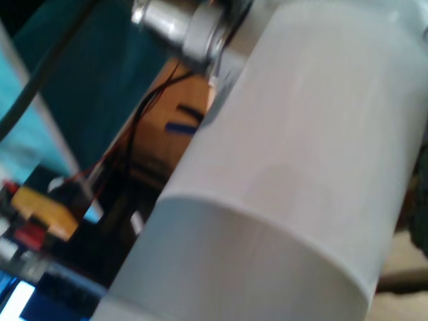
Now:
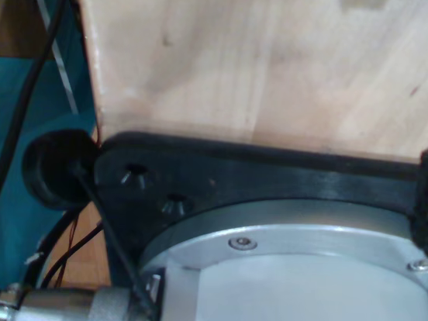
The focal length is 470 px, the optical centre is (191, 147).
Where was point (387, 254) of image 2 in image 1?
[413, 16]
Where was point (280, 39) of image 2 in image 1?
out of view
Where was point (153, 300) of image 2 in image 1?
[238, 17]
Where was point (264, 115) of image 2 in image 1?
out of view
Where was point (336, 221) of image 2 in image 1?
out of view
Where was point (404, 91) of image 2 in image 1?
out of view
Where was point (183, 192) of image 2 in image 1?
out of view
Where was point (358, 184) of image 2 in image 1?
out of view
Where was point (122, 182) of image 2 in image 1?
out of view
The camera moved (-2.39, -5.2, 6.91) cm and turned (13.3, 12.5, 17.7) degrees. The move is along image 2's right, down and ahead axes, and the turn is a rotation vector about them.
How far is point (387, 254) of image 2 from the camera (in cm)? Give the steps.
Same point in image 1: (413, 16)
Lens distortion: small
Without the rotation = (413, 16) rotated by (-13.3, -12.5, -17.7) degrees = (264, 92)
Parallax in y = 92 - 254 = -162 px
Pixels from centre = 92 - 147 = -55 px
Depth = (focal length * move down - pixels from centre * move ahead) / parallax = (470 * (-5.2) - (-55) * 6.91) / (-162) = (-2444 - (-380.05)) / (-162) = -2063.95 / (-162) = 12.7 cm
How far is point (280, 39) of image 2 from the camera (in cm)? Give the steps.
Same point in image 1: out of view, so can't triangulate
Estimated depth: about 10.0 cm
